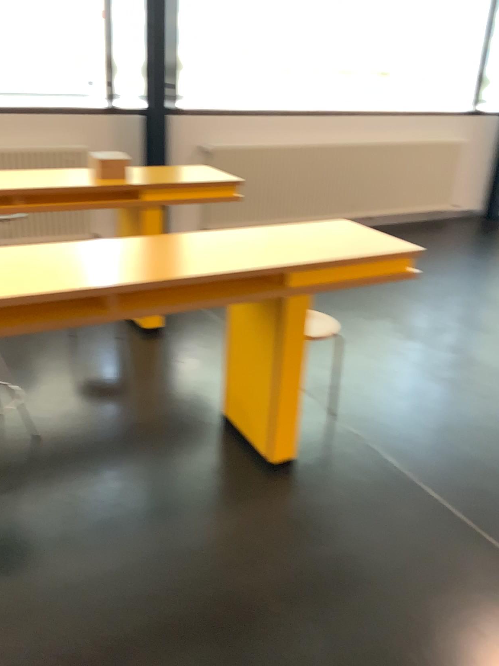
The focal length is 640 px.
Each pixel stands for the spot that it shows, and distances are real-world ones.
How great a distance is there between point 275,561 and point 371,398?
1.30 metres

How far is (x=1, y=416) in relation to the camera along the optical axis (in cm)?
283

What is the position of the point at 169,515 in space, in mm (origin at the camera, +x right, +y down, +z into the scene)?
(-291, 667, 2319)

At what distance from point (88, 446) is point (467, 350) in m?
2.40

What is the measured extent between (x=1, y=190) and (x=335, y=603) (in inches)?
98.6

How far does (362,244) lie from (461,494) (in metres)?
1.07

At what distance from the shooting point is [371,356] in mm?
3704

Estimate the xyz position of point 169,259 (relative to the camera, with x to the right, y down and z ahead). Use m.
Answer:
(-0.28, -0.25, 2.21)

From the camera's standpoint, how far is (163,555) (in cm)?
213

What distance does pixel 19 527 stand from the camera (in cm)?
220

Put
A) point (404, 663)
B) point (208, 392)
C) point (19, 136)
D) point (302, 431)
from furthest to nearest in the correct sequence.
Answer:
point (19, 136) > point (208, 392) > point (302, 431) > point (404, 663)

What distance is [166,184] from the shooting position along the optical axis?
3611 mm

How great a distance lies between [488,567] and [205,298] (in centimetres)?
134

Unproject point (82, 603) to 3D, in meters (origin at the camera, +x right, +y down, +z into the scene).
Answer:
(-0.51, 0.82, 1.93)

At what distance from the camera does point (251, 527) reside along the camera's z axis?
7.52ft

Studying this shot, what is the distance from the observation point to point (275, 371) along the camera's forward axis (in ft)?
8.43

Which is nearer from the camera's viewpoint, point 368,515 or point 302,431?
point 368,515

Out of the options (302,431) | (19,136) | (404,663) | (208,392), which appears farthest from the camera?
(19,136)

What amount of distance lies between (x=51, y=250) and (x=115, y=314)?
0.41 m

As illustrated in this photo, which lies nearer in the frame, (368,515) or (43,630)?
(43,630)

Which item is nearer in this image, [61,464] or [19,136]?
[61,464]

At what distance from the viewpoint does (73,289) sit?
192cm

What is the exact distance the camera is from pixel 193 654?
179 cm
